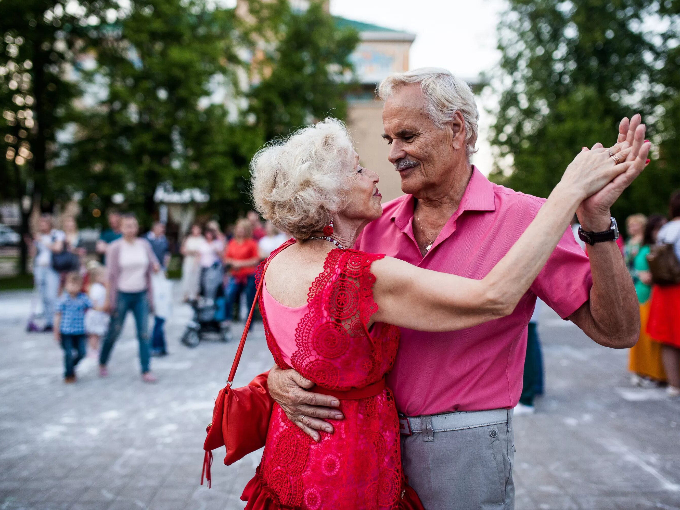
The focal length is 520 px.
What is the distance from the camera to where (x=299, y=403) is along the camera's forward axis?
1.75 m

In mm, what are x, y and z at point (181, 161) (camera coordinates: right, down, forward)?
(-6429, -3792, 21291)

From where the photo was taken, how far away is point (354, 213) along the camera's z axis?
185cm

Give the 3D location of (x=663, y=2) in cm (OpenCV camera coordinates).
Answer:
(1116, -872, 1792)

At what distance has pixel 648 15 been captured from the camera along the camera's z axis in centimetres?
1912

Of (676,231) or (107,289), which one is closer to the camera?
(676,231)

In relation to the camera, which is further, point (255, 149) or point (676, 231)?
point (255, 149)

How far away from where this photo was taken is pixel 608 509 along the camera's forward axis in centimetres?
346

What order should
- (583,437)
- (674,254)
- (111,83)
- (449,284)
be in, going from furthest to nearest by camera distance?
(111,83)
(674,254)
(583,437)
(449,284)

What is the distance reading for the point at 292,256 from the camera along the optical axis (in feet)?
5.88

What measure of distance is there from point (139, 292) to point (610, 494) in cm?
574

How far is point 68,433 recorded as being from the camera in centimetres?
498

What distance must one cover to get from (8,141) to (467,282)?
22952 millimetres

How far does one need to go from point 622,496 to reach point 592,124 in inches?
508

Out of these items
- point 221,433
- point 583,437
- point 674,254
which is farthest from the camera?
point 674,254

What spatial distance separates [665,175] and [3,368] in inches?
581

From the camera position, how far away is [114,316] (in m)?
6.83

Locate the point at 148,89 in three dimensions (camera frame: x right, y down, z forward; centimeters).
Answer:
(-735, -634, 2006)

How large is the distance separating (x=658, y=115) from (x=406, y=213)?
19.1 meters

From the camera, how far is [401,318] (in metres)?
1.55

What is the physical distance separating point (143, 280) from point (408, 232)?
577 cm

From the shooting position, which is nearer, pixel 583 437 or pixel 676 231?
pixel 583 437

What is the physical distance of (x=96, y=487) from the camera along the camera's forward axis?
12.7 ft
